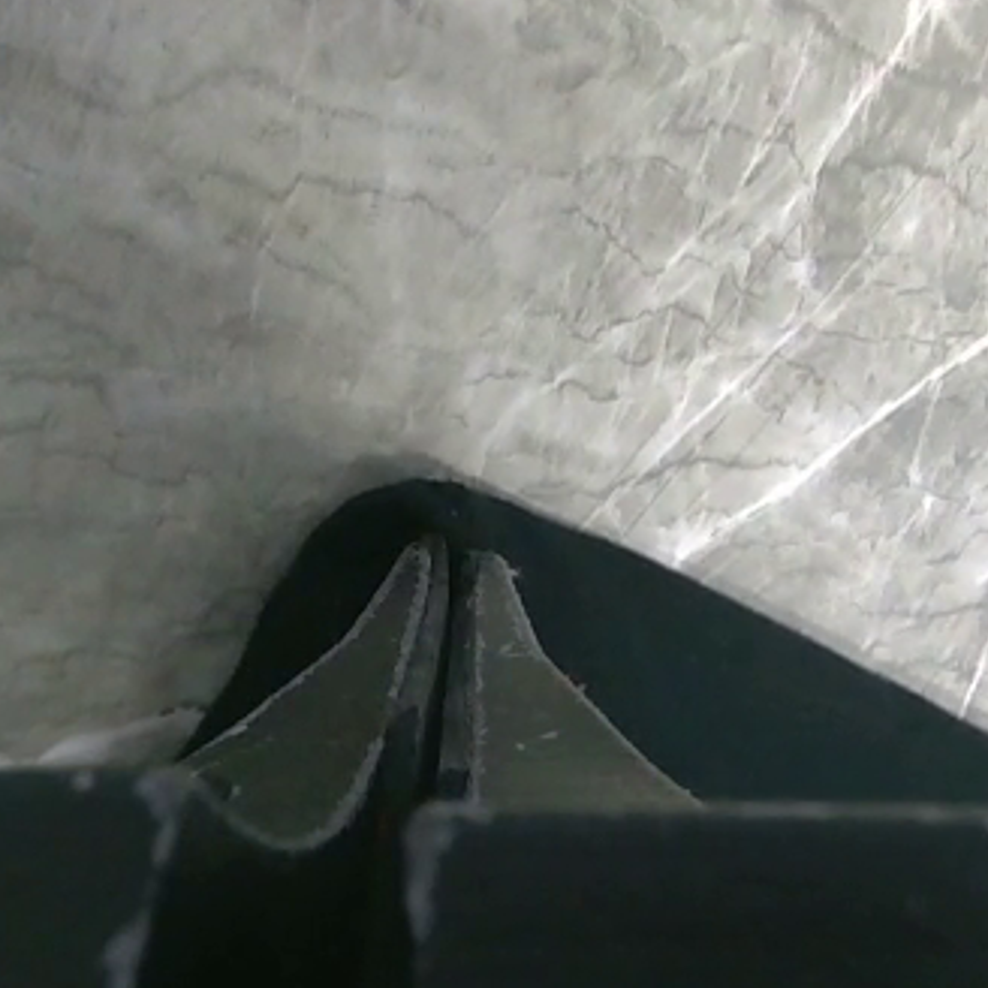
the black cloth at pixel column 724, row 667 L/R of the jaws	right
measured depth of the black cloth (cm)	21.2
